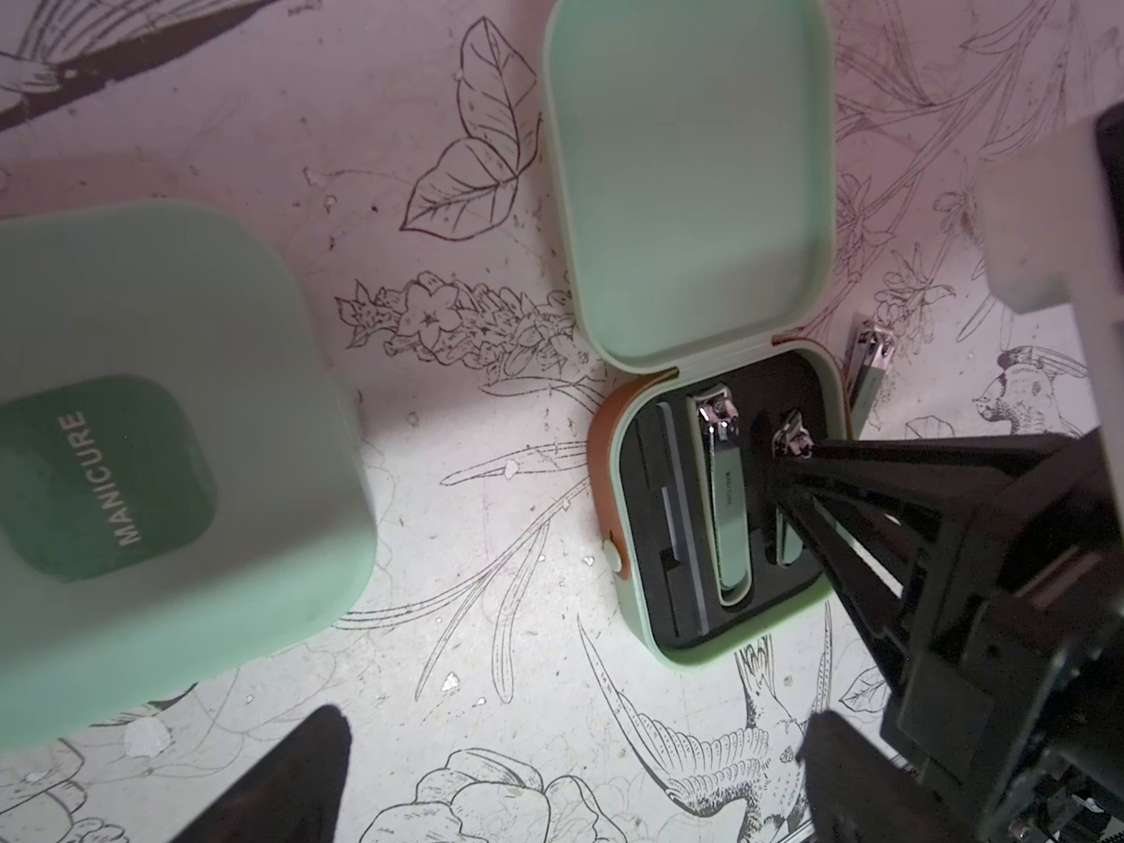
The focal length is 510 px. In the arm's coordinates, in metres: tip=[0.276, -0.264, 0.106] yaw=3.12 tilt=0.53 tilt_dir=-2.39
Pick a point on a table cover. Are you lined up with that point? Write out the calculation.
Table cover: at (427, 198)
Where the gripper would land: (477, 572)
Gap right in the image ≈ -0.014 m
Gap up in the image ≈ 0.116 m
Image right, in the arm's axes = (cos(yaw), sin(yaw)) = (cos(3.12), sin(3.12)) = (-1.000, 0.022)
Image up, in the arm's axes = (-sin(yaw), cos(yaw)) = (-0.022, -1.000)
Move = gap right × image right + gap up × image up = -0.014 × (-1.000, 0.022) + 0.116 × (-0.022, -1.000) = (0.011, -0.116) m
Goal = tip + move = (0.276, -0.264) + (0.011, -0.116) = (0.287, -0.380) m
Length of the move = √(0.011² + (-0.116)²) = 0.117 m
Lined up (within 0.02 m)? 0.117 ≥ 0.02, so no
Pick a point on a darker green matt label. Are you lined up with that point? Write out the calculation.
Darker green matt label: at (95, 475)
Where the gripper would land: (477, 572)
Gap right in the image ≈ -0.092 m
Gap up in the image ≈ 0.042 m
Image right, in the arm's axes = (cos(yaw), sin(yaw)) = (cos(3.12), sin(3.12)) = (-1.000, 0.022)
Image up, in the arm's axes = (-sin(yaw), cos(yaw)) = (-0.022, -1.000)
Move = gap right × image right + gap up × image up = -0.092 × (-1.000, 0.022) + 0.042 × (-0.022, -1.000) = (0.091, -0.044) m
Goal = tip + move = (0.276, -0.264) + (0.091, -0.044) = (0.367, -0.308) m
Length of the move = √(0.091² + (-0.044)²) = 0.101 m
Lined up (within 0.02 m)? 0.101 ≥ 0.02, so no
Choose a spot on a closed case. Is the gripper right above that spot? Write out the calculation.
Closed case: at (95, 635)
Where the gripper would land: (477, 572)
Gap right in the image ≈ -0.095 m
Gap up in the image ≈ 0.006 m (as if seen from straight overhead; perspective puts the point's pixel below the landing spot)
Image right, in the arm's axes = (cos(yaw), sin(yaw)) = (cos(3.12), sin(3.12)) = (-1.000, 0.022)
Image up, in the arm's axes = (-sin(yaw), cos(yaw)) = (-0.022, -1.000)
Move = gap right × image right + gap up × image up = -0.095 × (-1.000, 0.022) + 0.006 × (-0.022, -1.000) = (0.095, -0.008) m
Goal = tip + move = (0.276, -0.264) + (0.095, -0.008) = (0.371, -0.272) m
Length of the move = √(0.095² + (-0.008)²) = 0.095 m
Lined up (within 0.02 m)? 0.095 ≥ 0.02, so no
